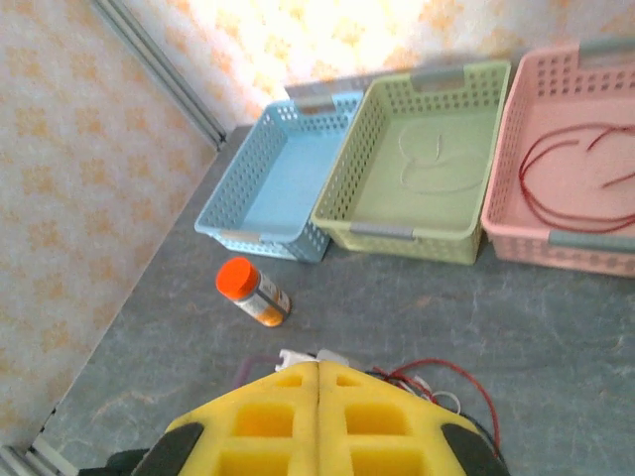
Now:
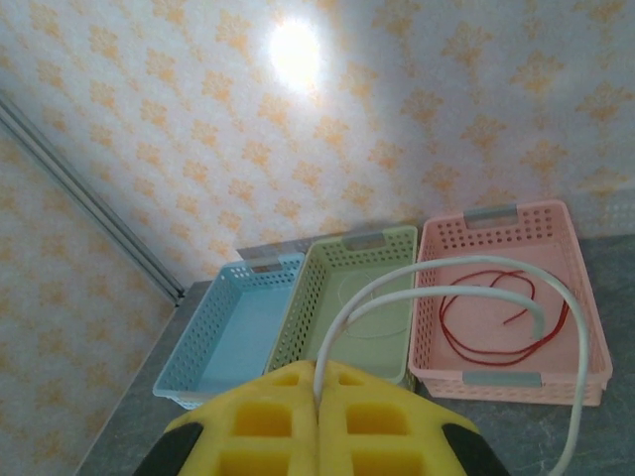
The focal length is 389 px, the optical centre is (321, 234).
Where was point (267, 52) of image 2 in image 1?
out of view
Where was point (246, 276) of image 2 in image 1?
[294, 118]
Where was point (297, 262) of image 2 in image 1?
[353, 103]
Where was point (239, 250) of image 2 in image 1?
[287, 87]
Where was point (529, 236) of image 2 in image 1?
out of view
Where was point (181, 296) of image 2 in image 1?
[222, 140]
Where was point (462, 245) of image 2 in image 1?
[564, 91]
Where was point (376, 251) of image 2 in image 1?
[450, 94]
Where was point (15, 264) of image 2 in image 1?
[46, 83]
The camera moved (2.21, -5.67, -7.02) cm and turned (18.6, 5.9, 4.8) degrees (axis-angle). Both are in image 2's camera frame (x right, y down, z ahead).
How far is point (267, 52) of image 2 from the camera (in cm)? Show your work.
Same point in image 1: out of view, so can't triangulate
Estimated depth ≈ 54.3 cm
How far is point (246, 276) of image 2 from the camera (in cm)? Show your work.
Same point in image 1: (294, 118)
Lens distortion: small
Corrected for the turn = (294, 118) rotated by (-18.6, -5.9, -4.8) degrees = (251, 251)
Parallax in y = 251 − 276 = -25 px
Pixels from centre = 251 − 234 = 17 px
Depth = (focal length × move down − pixels from centre × move ahead) ÷ parallax = (389 × (-5.67) − 17 × (-7.02)) ÷ (-25) = (-2205.63 − (-119.34)) ÷ (-25) = -2086.29 ÷ (-25) = 83.5 cm
